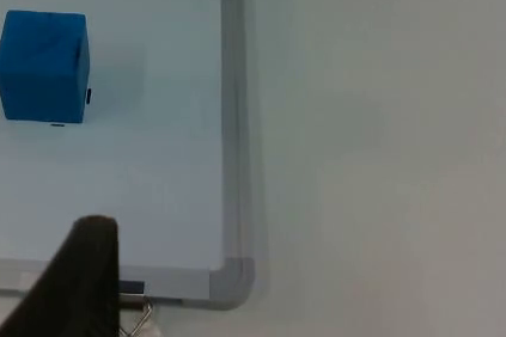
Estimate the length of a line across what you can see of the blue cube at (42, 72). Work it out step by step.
Real size ≈ 6.8 cm
Opposite edges: (42, 12), (42, 121)
Size in pixels = 121 − 12 = 109 px
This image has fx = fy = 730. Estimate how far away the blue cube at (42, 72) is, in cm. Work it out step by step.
Depth = focal length × real size / size in pixels = 730 × 6.8 / 109 = 45.5 cm
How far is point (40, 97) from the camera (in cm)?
44.3
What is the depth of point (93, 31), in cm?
51.4
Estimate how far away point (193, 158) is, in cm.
44.6
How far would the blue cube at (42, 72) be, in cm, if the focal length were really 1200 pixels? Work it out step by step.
Depth = focal length × real size / size in pixels = 1200 × 6.8 / 109 = 74.9 cm
